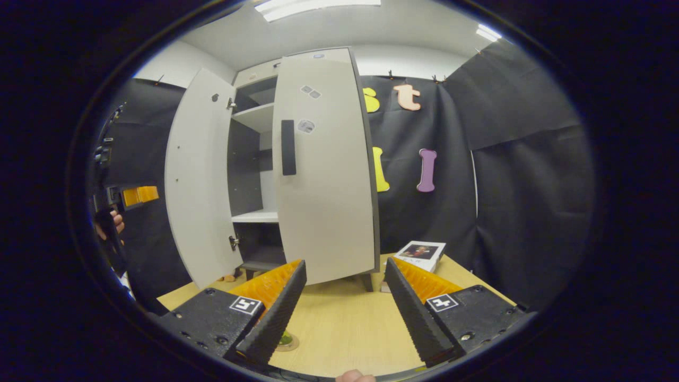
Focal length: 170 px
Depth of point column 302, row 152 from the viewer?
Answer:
423 millimetres
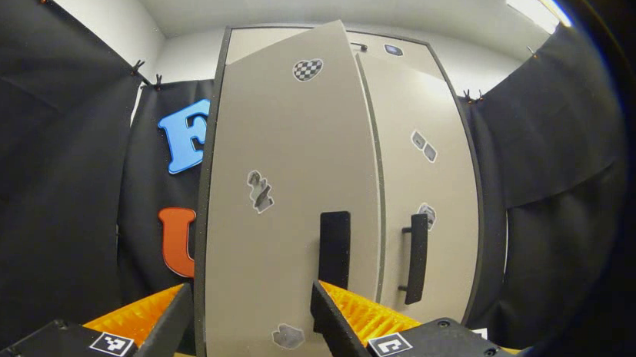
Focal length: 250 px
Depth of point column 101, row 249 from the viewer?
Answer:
581 millimetres
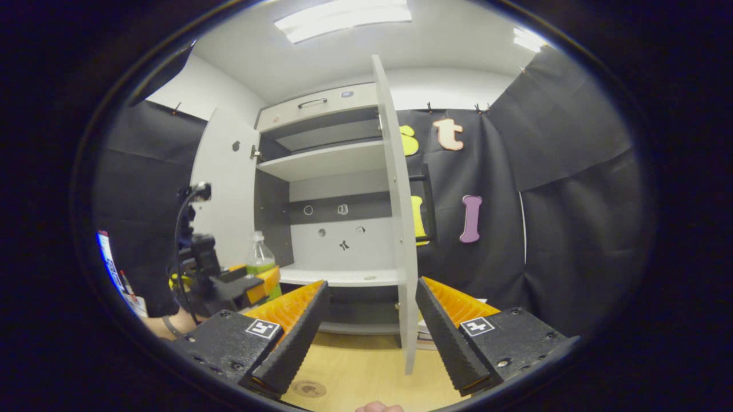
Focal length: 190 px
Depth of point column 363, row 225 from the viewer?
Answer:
752 millimetres
